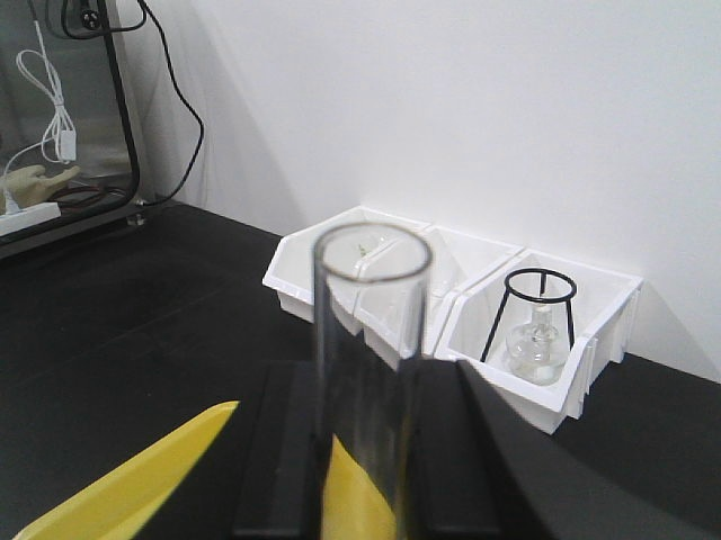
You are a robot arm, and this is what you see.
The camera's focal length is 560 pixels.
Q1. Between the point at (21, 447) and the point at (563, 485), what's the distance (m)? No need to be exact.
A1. Approx. 0.71 m.

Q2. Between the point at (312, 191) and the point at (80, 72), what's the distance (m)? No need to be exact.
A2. Approx. 0.50 m.

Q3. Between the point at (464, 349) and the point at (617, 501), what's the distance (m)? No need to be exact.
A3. Approx. 0.63 m.

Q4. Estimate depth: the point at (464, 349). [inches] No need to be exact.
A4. Approx. 27 in.

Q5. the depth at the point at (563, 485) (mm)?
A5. Approx. 74 mm.

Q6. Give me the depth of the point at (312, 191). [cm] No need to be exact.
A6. Approx. 106 cm.

